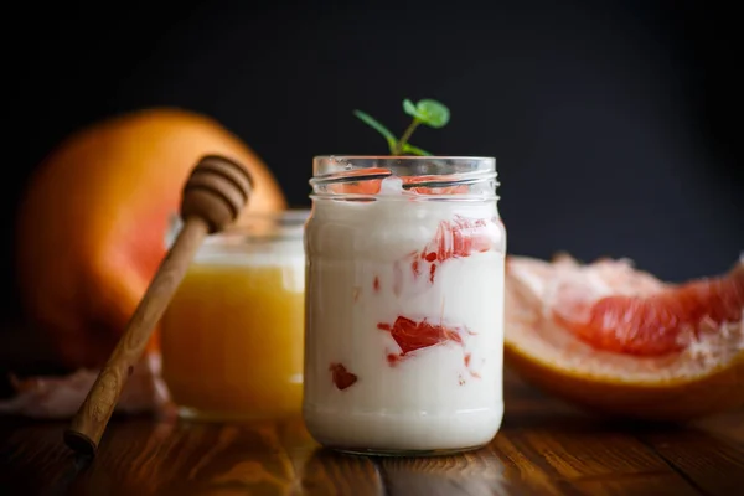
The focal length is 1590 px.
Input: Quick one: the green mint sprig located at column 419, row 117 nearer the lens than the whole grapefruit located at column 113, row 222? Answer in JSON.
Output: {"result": true}
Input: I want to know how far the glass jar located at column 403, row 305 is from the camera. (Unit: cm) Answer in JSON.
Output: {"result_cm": 57.4}
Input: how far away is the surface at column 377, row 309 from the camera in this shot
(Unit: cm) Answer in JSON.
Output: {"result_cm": 57.6}
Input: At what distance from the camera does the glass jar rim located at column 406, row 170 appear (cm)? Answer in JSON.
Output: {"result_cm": 58.2}
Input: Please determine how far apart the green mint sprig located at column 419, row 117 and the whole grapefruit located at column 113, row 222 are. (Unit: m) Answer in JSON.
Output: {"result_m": 0.261}
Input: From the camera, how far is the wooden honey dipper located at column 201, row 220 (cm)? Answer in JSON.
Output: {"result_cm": 65.3}
